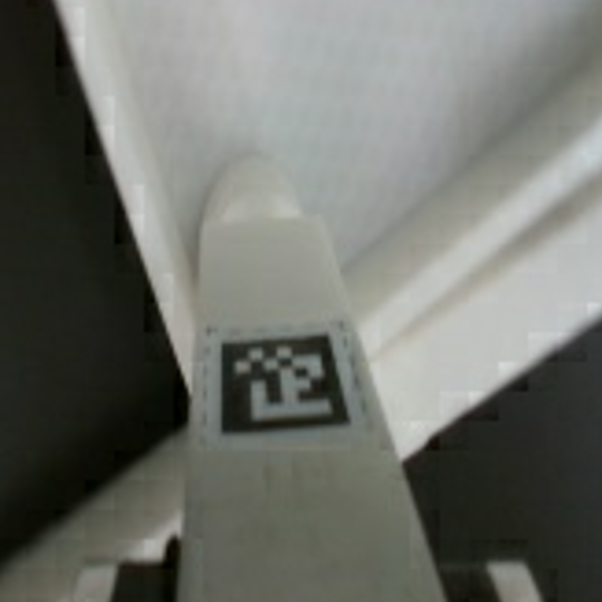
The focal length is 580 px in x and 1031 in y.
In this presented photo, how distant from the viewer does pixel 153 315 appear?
18.8cm

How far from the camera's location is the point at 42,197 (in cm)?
17.4

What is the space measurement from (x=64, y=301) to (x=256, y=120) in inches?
2.71

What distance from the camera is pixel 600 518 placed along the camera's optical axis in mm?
238

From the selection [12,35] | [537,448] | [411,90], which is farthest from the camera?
[537,448]

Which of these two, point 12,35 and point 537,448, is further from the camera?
point 537,448

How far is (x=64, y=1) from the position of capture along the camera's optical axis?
0.137 m

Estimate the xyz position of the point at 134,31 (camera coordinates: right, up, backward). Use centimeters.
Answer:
(-4.8, 4.4, -16.7)

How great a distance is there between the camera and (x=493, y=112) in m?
0.192

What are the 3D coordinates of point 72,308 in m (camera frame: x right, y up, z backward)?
(-0.073, -0.001, -0.182)

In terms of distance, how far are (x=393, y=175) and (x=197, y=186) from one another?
6.3 cm

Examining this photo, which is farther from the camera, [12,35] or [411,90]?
[411,90]

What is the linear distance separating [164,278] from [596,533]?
183 millimetres

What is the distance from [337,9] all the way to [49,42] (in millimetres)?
85

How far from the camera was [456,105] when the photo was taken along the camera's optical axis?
189 millimetres

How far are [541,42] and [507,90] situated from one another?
0.013m

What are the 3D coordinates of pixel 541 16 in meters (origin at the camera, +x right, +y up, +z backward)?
(0.075, 0.050, -0.188)

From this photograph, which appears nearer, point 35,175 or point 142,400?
point 35,175

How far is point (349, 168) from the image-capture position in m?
0.188

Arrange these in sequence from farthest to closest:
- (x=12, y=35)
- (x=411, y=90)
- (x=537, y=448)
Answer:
(x=537, y=448), (x=411, y=90), (x=12, y=35)

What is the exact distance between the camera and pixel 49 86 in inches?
6.60

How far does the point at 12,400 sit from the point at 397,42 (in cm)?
13.8

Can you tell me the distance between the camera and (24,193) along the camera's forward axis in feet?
0.566
